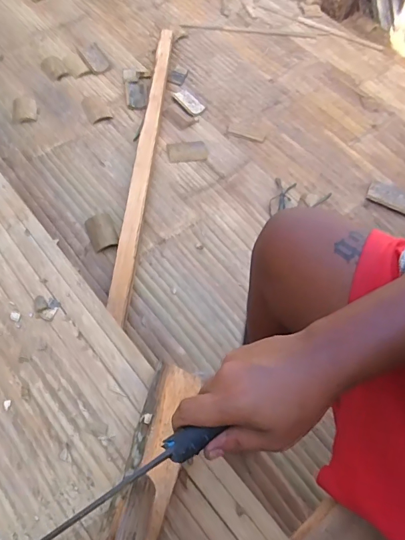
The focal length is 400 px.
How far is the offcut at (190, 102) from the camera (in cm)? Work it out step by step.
Opposite edges: (176, 91), (200, 114)
Physical size: about 11.2 cm
Size in pixels = sqrt((200 - 176)^2 + (114 - 91)^2) = 33 px
Depth = focal length * physical size / size in pixels = 400 * 11.2 / 33 = 135.8 cm
